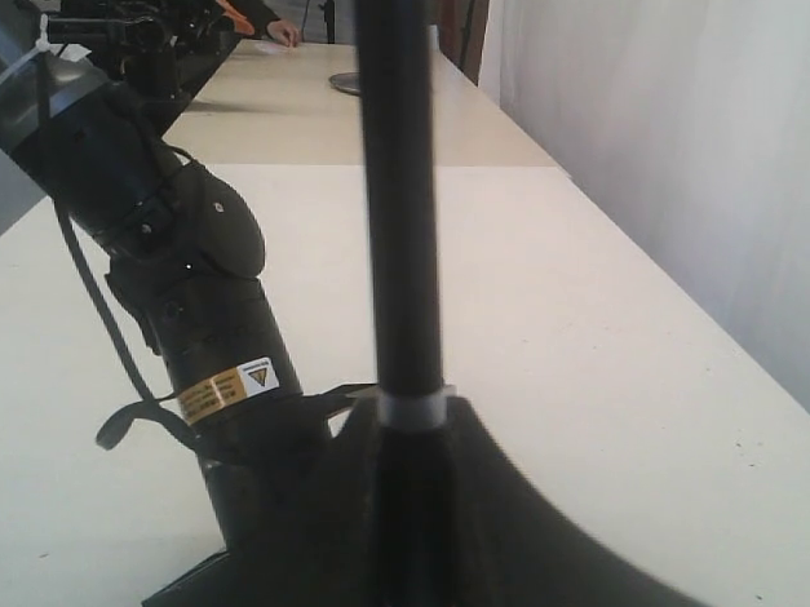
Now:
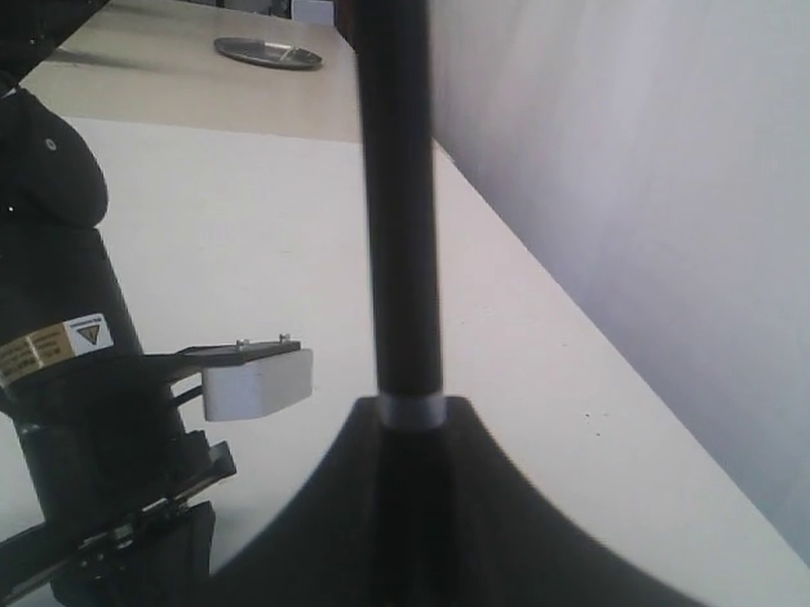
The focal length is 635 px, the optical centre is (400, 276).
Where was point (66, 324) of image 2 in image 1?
[239, 368]
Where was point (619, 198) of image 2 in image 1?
[759, 207]
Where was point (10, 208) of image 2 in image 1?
[188, 266]
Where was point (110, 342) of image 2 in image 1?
[276, 384]
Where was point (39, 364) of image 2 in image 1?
[220, 405]
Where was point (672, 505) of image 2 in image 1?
out of view
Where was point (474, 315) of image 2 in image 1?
[606, 339]
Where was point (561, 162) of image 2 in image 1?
[690, 171]
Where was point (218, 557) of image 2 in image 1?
hidden
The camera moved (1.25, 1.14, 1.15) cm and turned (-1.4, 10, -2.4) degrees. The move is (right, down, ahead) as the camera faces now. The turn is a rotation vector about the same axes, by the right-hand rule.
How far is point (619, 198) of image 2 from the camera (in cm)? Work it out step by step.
Match in image 1: (759, 207)
Lens distortion: small
Without the rotation = (759, 207) rotated by (1.4, -10, 2.4) degrees = (628, 209)
Parallax in y = 209 - 198 = 11 px
Pixels from centre = 209 - 276 = -67 px
Depth = (focal length × move down - pixels from centre × move ahead) / parallax = (635 × 1.14 - (-67) × 1.15) / 11 = (723.9 - (-77.05)) / 11 = 800.95 / 11 = 72.8 cm
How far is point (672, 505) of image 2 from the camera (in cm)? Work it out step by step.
Match in image 1: out of view, so can't triangulate
Depth ≈ 42.4 cm
